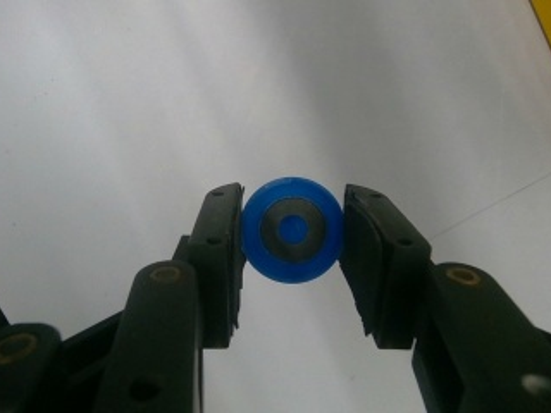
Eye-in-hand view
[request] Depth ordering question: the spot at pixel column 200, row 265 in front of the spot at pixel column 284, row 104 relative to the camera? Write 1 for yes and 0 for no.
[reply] 1
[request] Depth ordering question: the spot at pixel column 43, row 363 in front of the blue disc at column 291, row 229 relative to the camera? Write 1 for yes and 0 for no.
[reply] 1
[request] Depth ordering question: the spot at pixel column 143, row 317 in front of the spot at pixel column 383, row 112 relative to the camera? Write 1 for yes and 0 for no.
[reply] 1
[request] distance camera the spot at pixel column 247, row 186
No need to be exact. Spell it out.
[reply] Twenty centimetres.
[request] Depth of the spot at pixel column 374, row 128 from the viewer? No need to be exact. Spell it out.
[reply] Twenty centimetres.
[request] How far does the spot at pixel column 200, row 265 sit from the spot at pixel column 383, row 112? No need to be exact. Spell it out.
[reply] Sixteen centimetres.
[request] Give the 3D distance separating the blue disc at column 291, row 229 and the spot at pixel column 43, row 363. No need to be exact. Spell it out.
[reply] Six centimetres.
